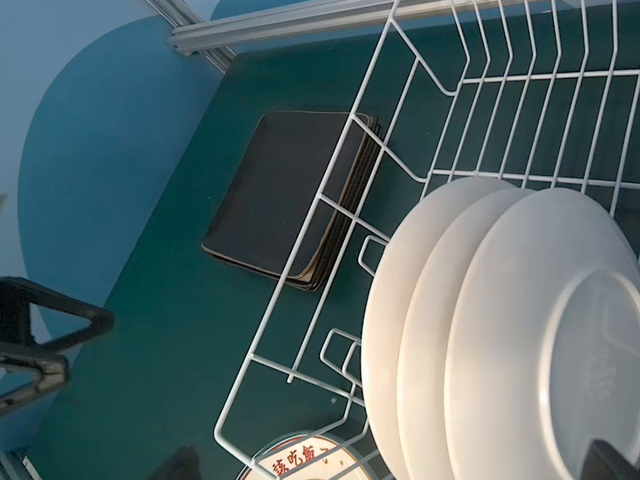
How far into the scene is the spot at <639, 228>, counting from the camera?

It's about 0.309 m away.

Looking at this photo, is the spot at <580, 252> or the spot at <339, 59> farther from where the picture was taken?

The farther one is the spot at <339, 59>.

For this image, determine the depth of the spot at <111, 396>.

The spot at <111, 396> sits about 0.659 m away.

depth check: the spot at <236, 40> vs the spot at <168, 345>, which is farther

That would be the spot at <236, 40>.

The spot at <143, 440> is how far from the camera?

Looks like 0.585 m.

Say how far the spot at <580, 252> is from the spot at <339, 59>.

Roughly 0.510 m in a straight line.

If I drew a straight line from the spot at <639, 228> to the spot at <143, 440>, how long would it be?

It comes to 0.598 m.

